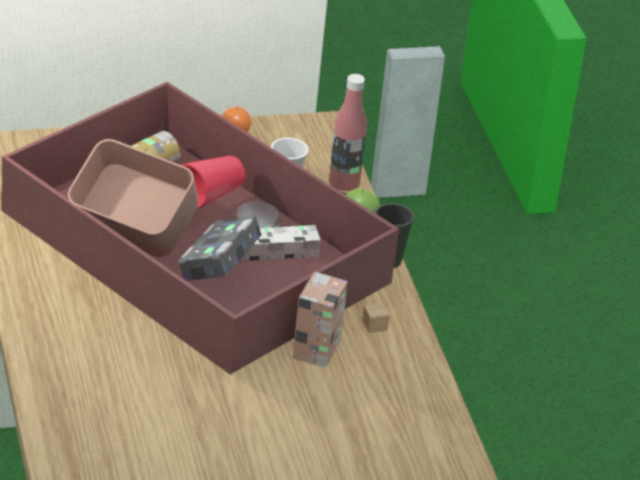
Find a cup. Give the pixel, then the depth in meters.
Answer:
(216, 177), 4.263 meters

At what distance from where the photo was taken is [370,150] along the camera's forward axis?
20.424 ft

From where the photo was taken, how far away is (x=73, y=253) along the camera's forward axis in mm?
4198

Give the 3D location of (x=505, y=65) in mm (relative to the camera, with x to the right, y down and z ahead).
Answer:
(478, -449, 6134)

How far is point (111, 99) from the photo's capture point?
477.7 centimetres

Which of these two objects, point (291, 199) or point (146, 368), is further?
point (291, 199)

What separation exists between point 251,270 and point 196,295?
0.269m

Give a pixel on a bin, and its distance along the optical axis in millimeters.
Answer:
[136, 195], 4239 millimeters

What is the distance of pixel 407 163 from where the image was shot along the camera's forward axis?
6.007m

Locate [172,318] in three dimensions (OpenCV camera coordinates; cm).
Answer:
(-25.1, 13.4, 405.6)

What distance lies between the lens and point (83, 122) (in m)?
4.353

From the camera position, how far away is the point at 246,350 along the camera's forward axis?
400.0 centimetres

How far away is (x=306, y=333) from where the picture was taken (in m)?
4.006

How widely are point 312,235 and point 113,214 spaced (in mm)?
357

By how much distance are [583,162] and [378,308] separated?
224.8 cm

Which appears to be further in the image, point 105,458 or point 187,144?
point 187,144

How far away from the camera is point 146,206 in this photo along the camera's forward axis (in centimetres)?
422.6

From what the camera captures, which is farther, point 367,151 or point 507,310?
point 367,151

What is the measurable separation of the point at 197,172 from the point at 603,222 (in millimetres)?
1974
